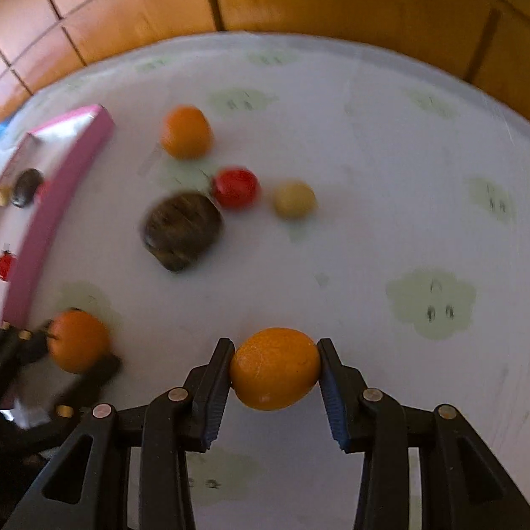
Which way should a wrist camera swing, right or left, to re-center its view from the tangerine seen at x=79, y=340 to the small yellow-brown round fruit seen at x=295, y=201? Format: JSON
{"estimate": "right"}
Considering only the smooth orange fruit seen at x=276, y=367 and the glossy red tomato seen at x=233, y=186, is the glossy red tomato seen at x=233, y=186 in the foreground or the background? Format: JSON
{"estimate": "the background"}
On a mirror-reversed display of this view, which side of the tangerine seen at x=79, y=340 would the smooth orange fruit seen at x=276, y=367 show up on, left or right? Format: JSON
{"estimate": "left"}
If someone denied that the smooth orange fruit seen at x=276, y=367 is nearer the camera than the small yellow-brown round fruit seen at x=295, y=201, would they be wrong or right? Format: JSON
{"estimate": "wrong"}
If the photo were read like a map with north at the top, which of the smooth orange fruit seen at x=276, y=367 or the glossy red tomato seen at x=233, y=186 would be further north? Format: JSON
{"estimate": "the glossy red tomato"}
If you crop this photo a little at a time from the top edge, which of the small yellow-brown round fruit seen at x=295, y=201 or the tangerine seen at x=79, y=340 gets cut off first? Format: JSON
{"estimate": "the small yellow-brown round fruit"}
